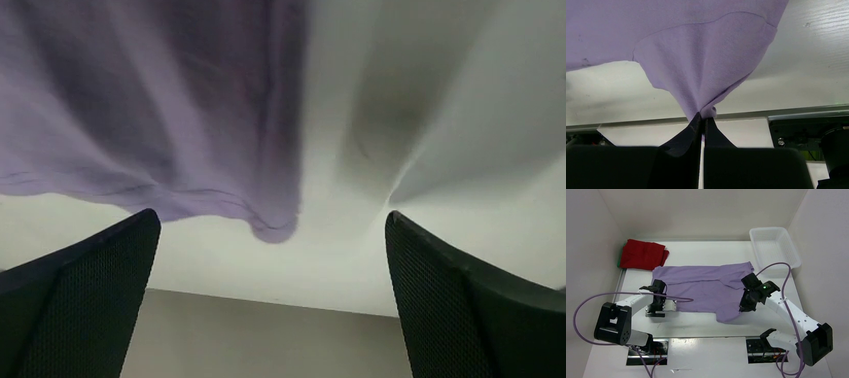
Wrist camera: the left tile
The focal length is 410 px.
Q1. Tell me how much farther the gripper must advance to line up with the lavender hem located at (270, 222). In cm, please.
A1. 1.7

